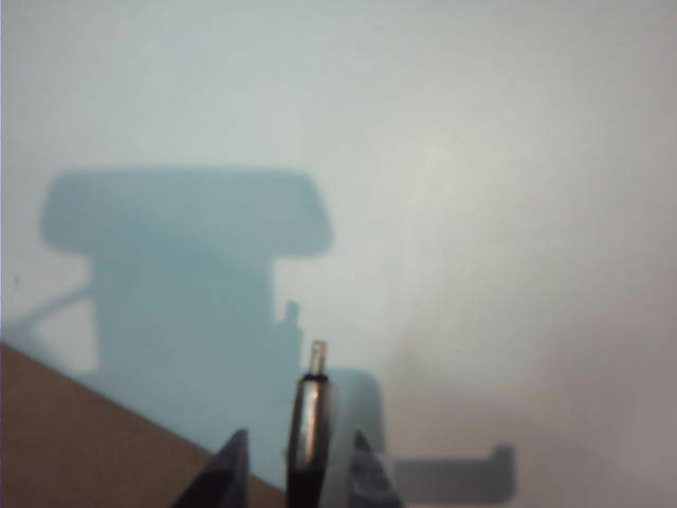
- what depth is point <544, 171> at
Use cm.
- 14.3 cm
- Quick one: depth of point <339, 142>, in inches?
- 5.7 in
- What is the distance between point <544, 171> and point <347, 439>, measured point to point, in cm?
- 10.4 cm
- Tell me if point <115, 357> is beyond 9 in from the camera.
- No
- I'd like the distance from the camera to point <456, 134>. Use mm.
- 143 mm
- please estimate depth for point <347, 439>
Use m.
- 0.156 m
